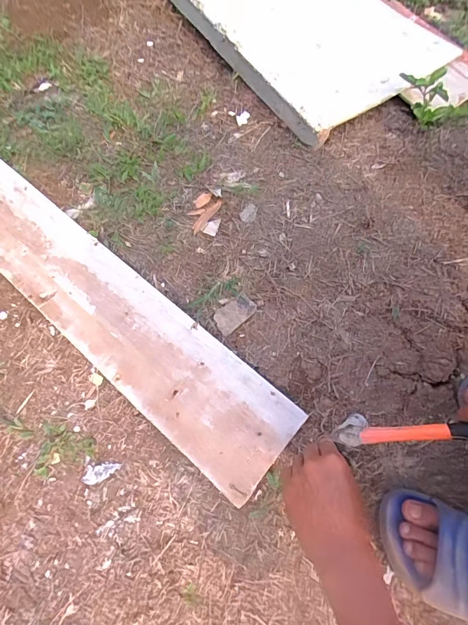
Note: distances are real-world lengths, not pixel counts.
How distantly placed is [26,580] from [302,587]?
0.365 m

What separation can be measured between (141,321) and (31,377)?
19.9 centimetres

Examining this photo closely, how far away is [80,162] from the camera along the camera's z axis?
776 mm

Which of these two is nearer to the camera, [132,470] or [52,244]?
[132,470]

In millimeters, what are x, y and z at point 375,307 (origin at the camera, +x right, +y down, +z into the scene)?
(243, -8, 632)

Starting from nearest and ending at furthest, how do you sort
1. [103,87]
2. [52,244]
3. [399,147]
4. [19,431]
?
[19,431]
[52,244]
[399,147]
[103,87]

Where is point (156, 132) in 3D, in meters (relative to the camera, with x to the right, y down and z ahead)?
(-0.169, -0.391, 0.803)

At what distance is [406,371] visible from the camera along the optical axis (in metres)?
0.582

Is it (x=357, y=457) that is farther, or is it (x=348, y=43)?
(x=348, y=43)

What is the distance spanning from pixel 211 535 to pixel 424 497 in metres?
0.288

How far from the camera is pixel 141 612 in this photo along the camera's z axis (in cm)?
46.4

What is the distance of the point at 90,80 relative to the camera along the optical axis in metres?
0.872

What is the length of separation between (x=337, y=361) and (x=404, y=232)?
0.295 metres

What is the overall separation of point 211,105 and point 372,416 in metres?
0.738

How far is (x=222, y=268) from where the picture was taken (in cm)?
66.5

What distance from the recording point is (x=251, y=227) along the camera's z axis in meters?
0.703

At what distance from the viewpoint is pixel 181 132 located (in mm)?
810

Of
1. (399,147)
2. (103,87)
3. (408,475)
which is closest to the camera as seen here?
(408,475)

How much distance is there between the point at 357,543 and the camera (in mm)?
352

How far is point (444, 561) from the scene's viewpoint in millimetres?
437

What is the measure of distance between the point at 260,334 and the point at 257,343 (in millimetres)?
17

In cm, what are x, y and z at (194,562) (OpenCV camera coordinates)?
(-5.2, 32.6, 48.2)

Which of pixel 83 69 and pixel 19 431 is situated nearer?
pixel 19 431
